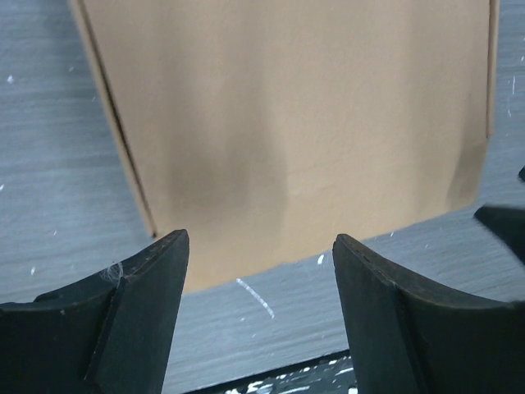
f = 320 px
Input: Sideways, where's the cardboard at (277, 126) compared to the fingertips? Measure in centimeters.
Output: right by 1.1
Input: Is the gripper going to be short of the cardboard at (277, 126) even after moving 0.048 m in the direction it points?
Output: yes
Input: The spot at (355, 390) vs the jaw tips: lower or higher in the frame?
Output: lower
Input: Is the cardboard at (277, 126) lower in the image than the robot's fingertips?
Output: no
